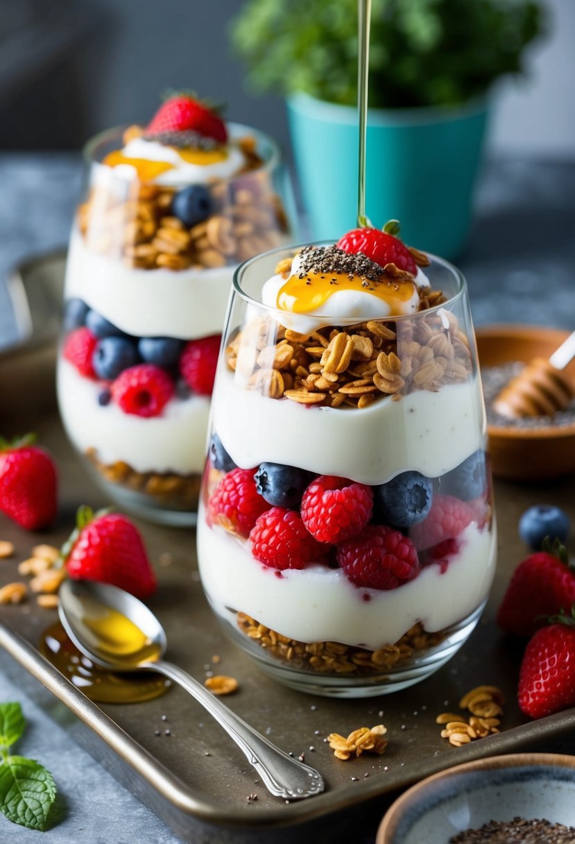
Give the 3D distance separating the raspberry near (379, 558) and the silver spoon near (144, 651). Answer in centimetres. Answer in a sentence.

Between the raspberry near (379, 558) and the silver spoon near (144, 651), the distance is 10.1cm.

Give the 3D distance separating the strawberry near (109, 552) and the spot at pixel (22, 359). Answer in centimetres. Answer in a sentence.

Between the strawberry near (109, 552) and the spot at pixel (22, 359), the distance is 16.3cm.

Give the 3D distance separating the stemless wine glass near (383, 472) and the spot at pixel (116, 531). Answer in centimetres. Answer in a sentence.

Between the stemless wine glass near (383, 472) and the spot at pixel (116, 531), the distance is 13.0cm.

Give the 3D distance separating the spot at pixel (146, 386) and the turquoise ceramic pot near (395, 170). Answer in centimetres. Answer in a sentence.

Between the spot at pixel (146, 386) and the turquoise ceramic pot near (395, 170), the distance is 28.8cm.

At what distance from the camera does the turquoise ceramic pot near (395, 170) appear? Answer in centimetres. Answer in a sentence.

The turquoise ceramic pot near (395, 170) appears at a camera distance of 81.5cm.

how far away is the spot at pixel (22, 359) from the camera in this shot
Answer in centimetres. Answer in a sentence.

The distance between the lens and the spot at pixel (22, 359) is 69.2cm.

